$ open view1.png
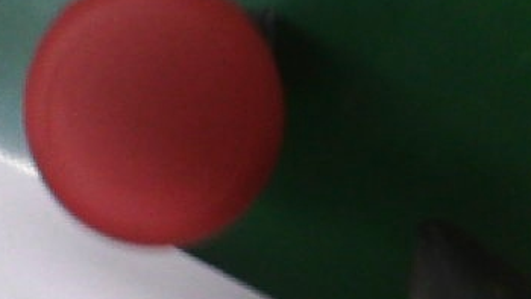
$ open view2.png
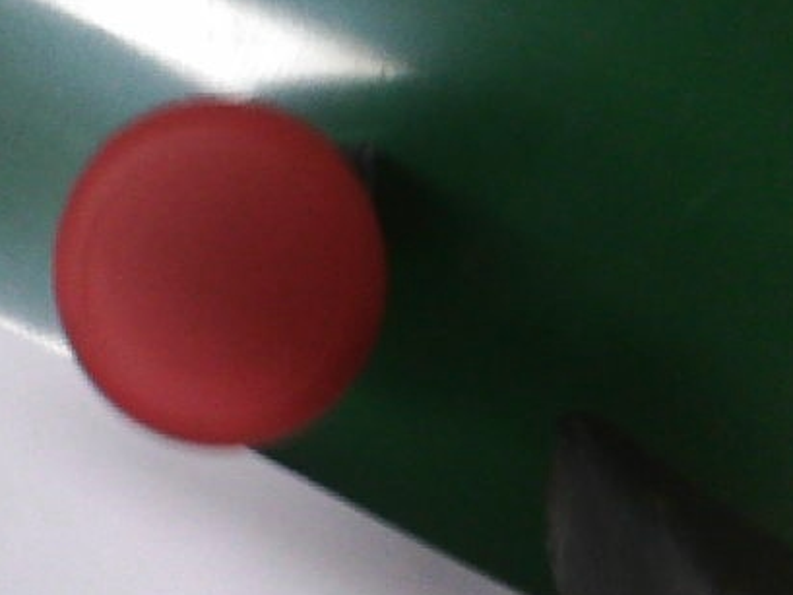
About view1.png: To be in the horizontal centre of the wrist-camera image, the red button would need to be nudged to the right.
